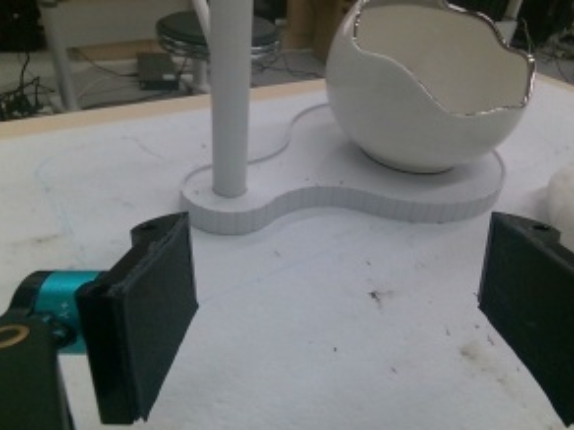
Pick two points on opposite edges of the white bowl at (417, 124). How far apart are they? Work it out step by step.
Actual size ≈ 12.3 cm
Edges: (330, 54), (518, 119)
Size in the image = √((518 − 330)² + (119 − 54)²) = 199 px
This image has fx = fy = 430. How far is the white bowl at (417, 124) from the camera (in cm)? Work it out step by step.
Distance = focal length × actual size / size in the image = 430 × 12.3 / 199 = 26.6 cm
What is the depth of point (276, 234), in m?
0.250
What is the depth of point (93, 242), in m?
0.227
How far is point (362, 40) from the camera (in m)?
0.301
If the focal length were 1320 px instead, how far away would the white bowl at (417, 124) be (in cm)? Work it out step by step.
Distance = focal length × actual size / size in the image = 1320 × 12.3 / 199 = 81.6 cm
